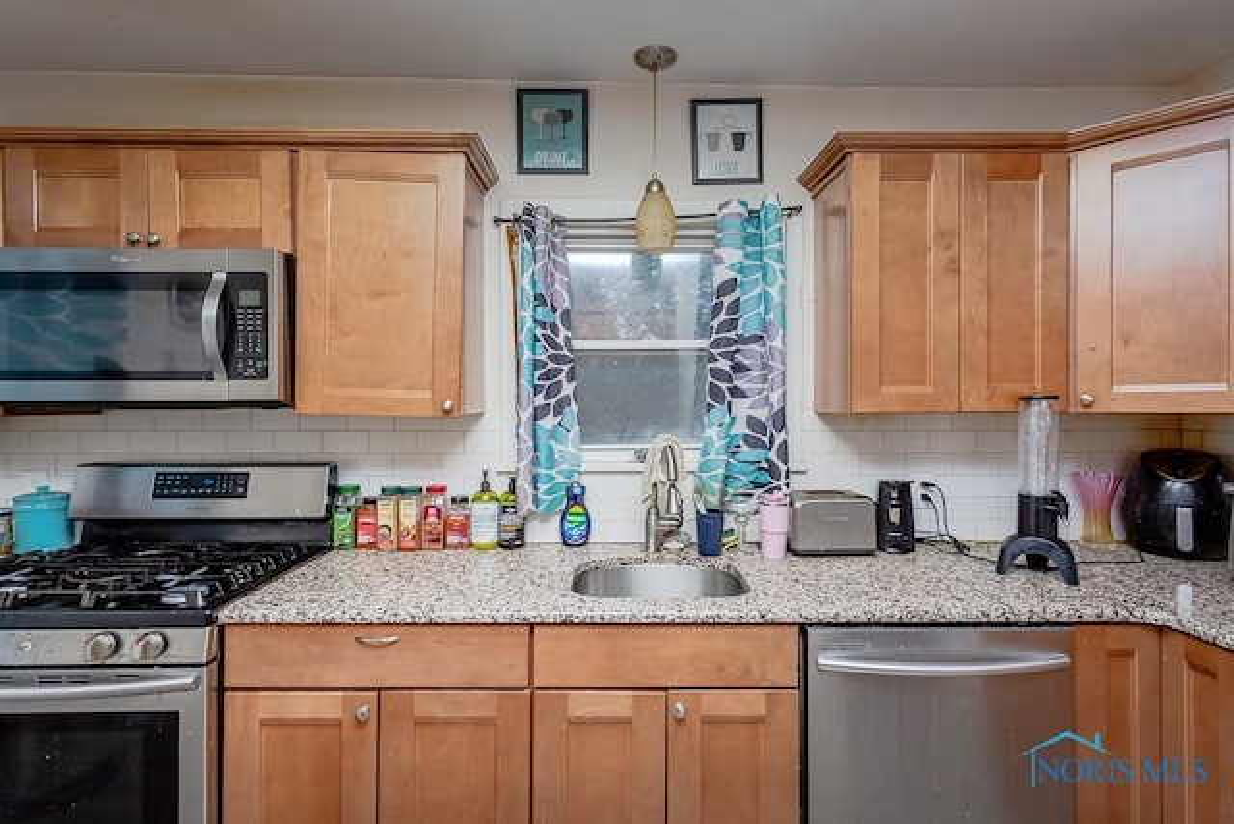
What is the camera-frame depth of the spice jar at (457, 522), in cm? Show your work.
Edge pixels: (457, 495), (456, 548)
Actual span across the view ≈ 17.4 cm
Span in the image = √((457 − 456)² + (548 − 495)²) = 53 px
Focal length ≈ 620 px
Depth = focal length × actual span / span in the image = 620 × 17.4 / 53 = 203.5 cm
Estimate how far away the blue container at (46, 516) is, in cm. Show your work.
Edge pixels: (42, 486), (42, 551)
Actual span across the view ≈ 20.7 cm
Span in the image = 551 − 486 = 65 px
Depth = focal length × actual span / span in the image = 620 × 20.7 / 65 = 197.4 cm
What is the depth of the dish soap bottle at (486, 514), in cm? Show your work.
Edge pixels: (484, 469), (484, 549)
Actual span across the view ≈ 25.8 cm
Span in the image = 549 − 469 = 80 px
Depth = focal length × actual span / span in the image = 620 × 25.8 / 80 = 199.9 cm
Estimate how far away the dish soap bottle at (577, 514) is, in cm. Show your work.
Edge pixels: (575, 481), (575, 547)
Actual span across the view ≈ 21.8 cm
Span in the image = 547 − 481 = 66 px
Depth = focal length × actual span / span in the image = 620 × 21.8 / 66 = 204.8 cm
